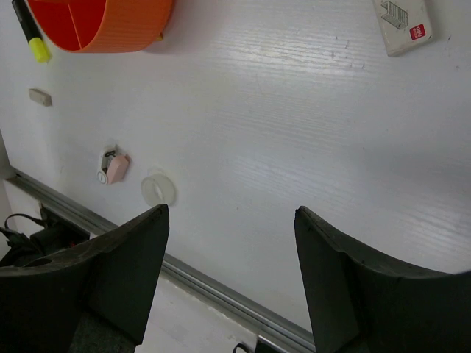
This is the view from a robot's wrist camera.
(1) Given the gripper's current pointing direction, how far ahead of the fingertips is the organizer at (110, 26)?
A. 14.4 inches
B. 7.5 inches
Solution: B.
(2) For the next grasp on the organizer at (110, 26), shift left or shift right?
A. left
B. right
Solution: A.
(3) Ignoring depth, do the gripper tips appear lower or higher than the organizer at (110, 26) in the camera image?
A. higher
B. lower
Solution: B.
